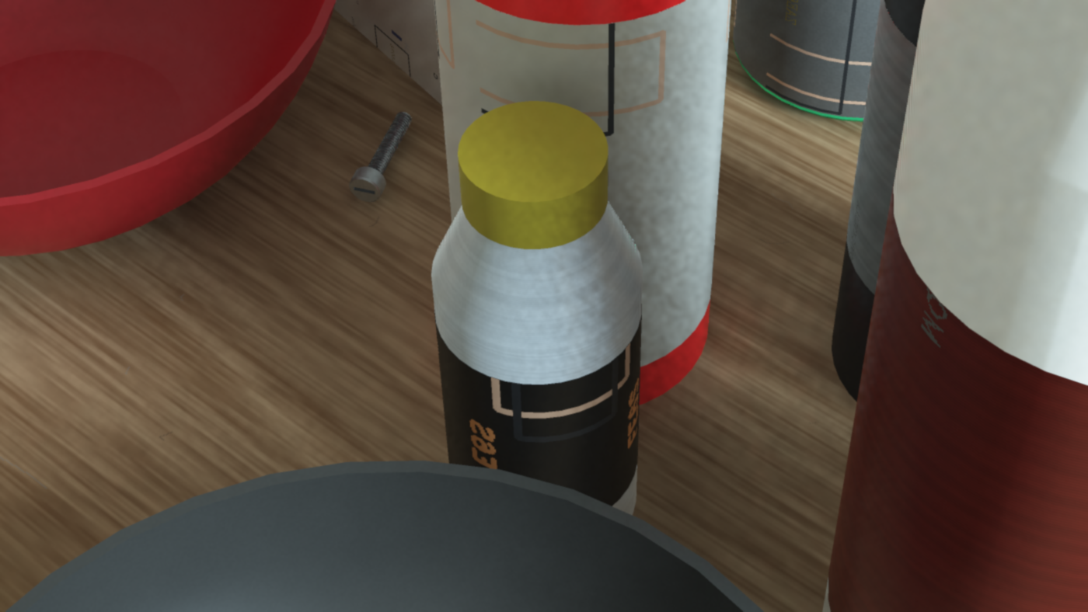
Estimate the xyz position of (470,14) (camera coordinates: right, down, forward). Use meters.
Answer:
(-0.015, -0.061, 0.375)

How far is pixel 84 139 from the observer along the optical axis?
52.6 cm

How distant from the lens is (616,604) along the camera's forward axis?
0.372 metres

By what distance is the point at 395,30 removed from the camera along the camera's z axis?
540mm

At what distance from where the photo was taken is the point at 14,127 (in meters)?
0.530

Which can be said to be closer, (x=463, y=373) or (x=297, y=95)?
(x=463, y=373)

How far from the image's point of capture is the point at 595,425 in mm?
391

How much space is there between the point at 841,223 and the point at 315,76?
16.7 cm

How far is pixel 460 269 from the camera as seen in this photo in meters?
0.369

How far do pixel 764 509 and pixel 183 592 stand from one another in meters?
0.142

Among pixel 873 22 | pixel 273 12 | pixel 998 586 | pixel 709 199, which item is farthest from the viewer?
pixel 273 12

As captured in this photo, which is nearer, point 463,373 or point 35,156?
point 463,373

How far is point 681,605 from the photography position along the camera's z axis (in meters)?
0.362

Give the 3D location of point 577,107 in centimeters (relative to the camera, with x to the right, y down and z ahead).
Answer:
(0.7, -4.2, 38.1)

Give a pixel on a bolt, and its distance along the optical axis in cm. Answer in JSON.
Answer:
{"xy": [371, 175], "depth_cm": 50.5}

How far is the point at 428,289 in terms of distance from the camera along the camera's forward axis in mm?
487

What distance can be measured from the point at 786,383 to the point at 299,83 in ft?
0.495

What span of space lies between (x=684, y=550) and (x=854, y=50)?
0.660 feet
